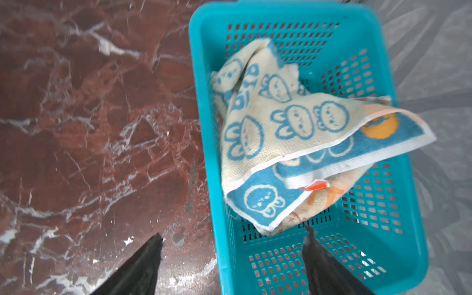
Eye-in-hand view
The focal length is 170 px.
[request] Gust hitting the blue towel at (x=357, y=145) on its outward-facing side: would it move left or right in the photo?
[reply] Left
[request] Does the right half of the photo contain less or more of the blue towel at (x=357, y=145) than the left half?
[reply] More
